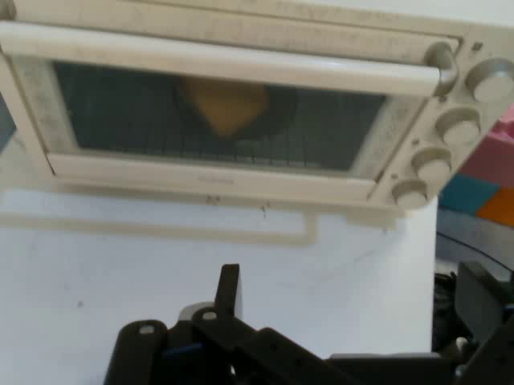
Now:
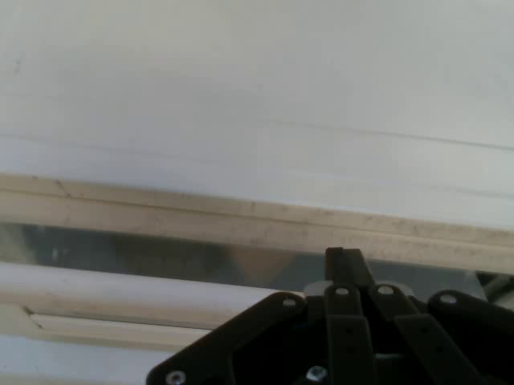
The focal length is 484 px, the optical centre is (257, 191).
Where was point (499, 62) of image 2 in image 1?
out of view
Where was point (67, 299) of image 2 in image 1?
[85, 48]
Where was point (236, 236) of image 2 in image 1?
[194, 29]
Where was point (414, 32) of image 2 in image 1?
out of view
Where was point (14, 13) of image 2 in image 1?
out of view
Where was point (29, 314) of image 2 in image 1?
[47, 149]
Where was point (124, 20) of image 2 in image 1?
out of view
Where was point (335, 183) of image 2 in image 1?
out of view
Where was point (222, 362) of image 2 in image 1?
on the gripper
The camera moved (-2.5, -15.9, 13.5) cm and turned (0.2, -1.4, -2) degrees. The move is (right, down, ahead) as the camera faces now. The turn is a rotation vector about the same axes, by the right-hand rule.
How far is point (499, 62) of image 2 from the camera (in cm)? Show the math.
Match in image 1: out of view, so can't triangulate
Depth by eye ≈ 31.3 cm
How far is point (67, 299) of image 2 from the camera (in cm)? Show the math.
Match in image 1: (85, 48)
Lens distortion: small
Corrected for the turn = (85, 48) rotated by (-0.2, 1.4, 2) degrees = (103, 45)
Shift in y = 45 - 299 = -254 px
Pixels from centre = 45 - 191 = -146 px
Depth = (focal length · move down - pixels from centre · move ahead) / shift = (484 · (-15.9) - (-146) · 13.5) / (-254) = (-7695.6 - (-1971)) / (-254) = -5724.6 / (-254) = 22.5 cm
